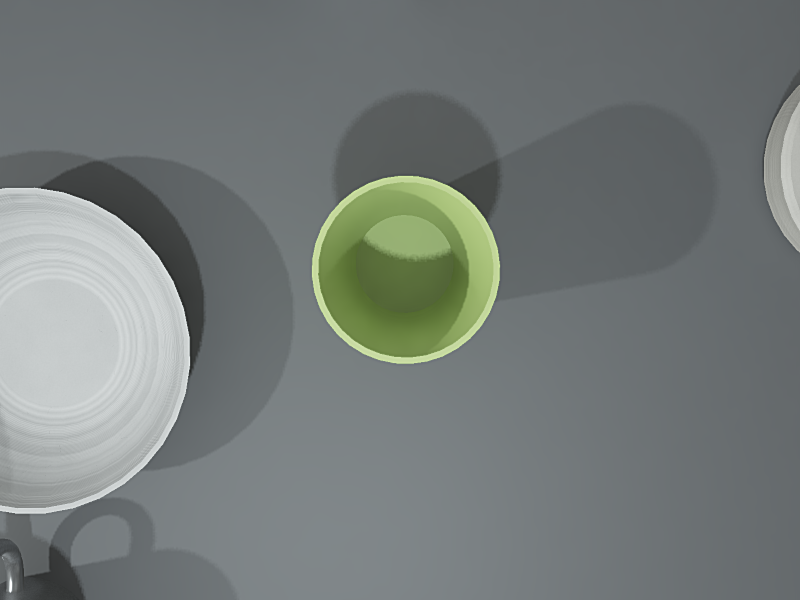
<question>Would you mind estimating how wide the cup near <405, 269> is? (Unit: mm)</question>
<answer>90mm</answer>
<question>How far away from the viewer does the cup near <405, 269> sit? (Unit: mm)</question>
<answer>597mm</answer>
